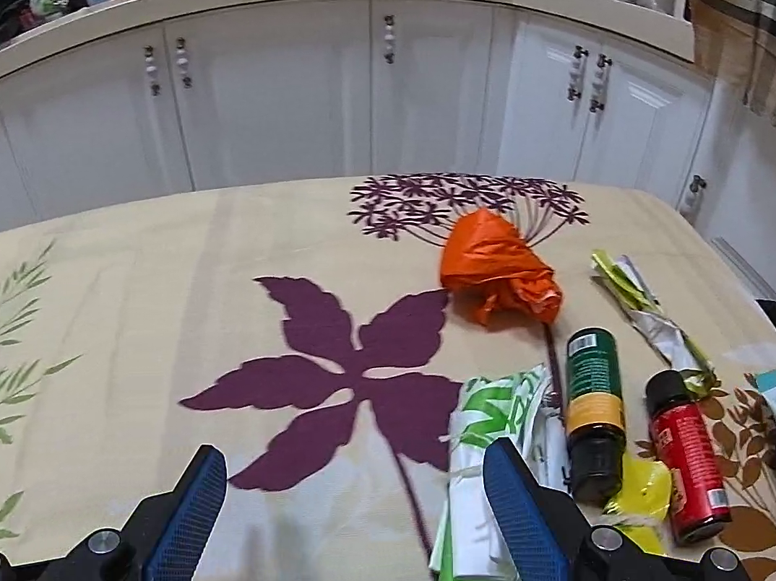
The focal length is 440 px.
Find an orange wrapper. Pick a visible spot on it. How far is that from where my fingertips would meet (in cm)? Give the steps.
Where the fingertips would meet: at (352, 454), depth ≈ 13.1 cm
Orange wrapper: at (485, 259), depth ≈ 17.9 cm
Forward = object depth − fingertip depth = 17.9 − 13.1 = 4.8 cm
Right of the fingertips ≈ 5.6 cm
Down from the fingertips ≈ -6.8 cm
Straight-line distance = √(forward² + right² + down²) = √(4.8² + 5.6² + (-6.8)²) = 10.0 cm
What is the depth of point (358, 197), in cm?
27.8
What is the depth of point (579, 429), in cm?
13.8
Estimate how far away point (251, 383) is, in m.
0.177
